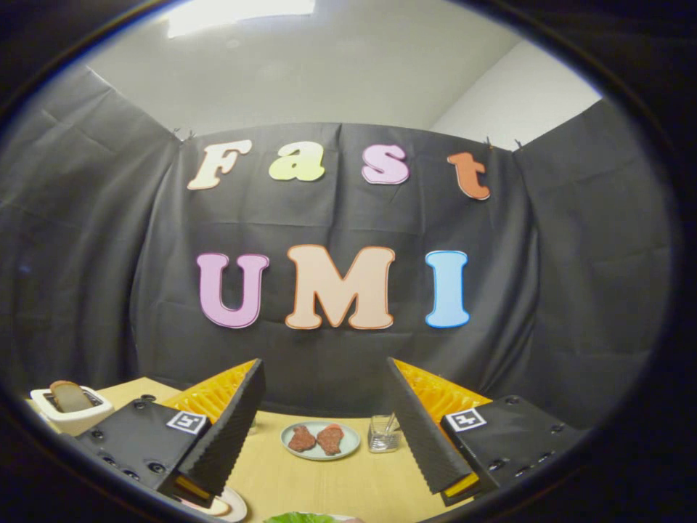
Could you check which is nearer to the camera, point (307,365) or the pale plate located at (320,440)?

the pale plate located at (320,440)

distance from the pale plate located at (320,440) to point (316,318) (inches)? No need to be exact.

about 17 in

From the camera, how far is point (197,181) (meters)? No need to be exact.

about 0.86 m

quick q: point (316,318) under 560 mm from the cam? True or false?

false

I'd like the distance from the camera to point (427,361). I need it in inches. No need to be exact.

about 27 in

